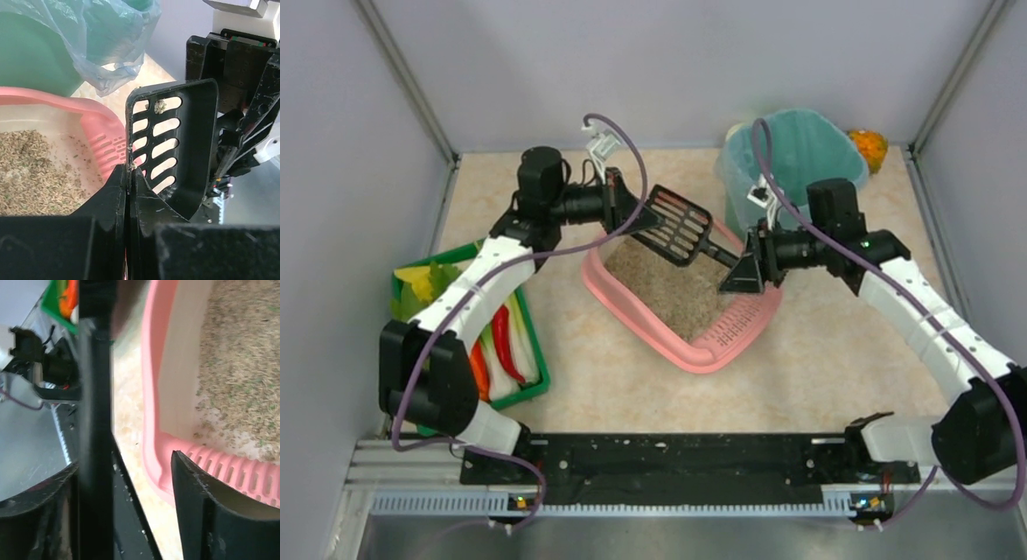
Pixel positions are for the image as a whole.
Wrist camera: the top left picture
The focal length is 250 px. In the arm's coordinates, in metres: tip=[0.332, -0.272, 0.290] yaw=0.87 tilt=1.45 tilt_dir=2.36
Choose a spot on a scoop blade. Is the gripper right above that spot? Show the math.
Scoop blade: pixel (193, 134)
Where the gripper would land: (23, 240)
Offset right in the image ≈ 0.052 m
Offset up in the image ≈ 0.040 m
Image right, in the arm's axes = (cos(yaw), sin(yaw)) = (cos(0.87), sin(0.87)) = (0.645, 0.764)
Image up, in the arm's axes = (-sin(yaw), cos(yaw)) = (-0.764, 0.645)
Move = offset right × image right + offset up × image up = 0.052 × (0.645, 0.764) + 0.040 × (-0.764, 0.645) = (0.003, 0.066) m
Goal = tip + move = (0.332, -0.272) + (0.003, 0.066) = (0.335, -0.206) m
Distance to move = √(0.003² + 0.066²) = 0.066 m
Lined up (within 0.02 m)? 0.066 ≥ 0.02, so no
